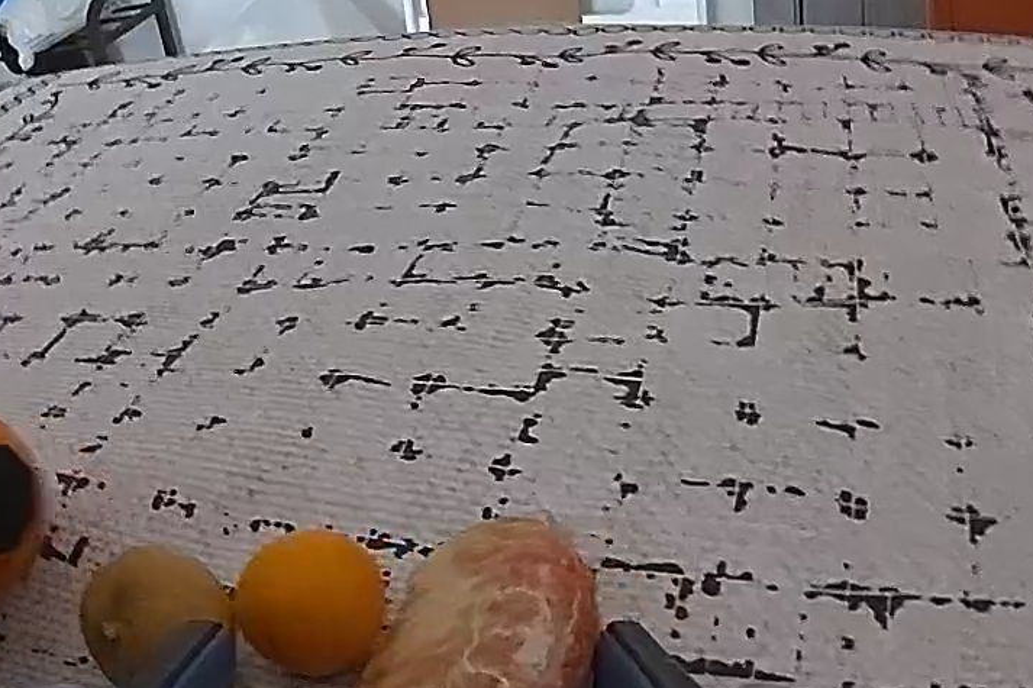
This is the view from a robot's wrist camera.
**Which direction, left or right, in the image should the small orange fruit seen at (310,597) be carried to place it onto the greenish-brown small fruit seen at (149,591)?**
left

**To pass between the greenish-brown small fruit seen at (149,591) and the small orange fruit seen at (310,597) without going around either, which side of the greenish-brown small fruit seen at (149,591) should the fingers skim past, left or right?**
right

